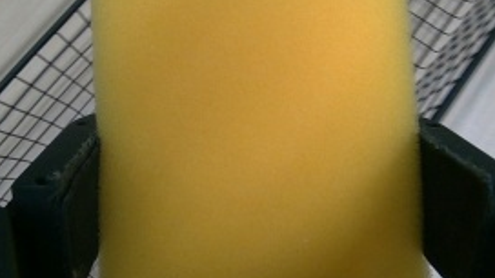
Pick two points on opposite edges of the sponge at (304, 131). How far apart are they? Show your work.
True span ≈ 6.5 cm
Endpoints: (101, 137), (415, 128)
Span in pixels = √((415 − 101)² + (137 − 128)²) = 314 px
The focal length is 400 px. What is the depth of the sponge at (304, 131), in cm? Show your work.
Depth = focal length × true span / span in pixels = 400 × 6.5 / 314 = 8.3 cm
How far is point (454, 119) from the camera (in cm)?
22.3
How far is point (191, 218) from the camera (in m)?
0.08
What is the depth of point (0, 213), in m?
0.07
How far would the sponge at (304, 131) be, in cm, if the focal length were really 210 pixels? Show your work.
Depth = focal length × true span / span in pixels = 210 × 6.5 / 314 = 4.3 cm
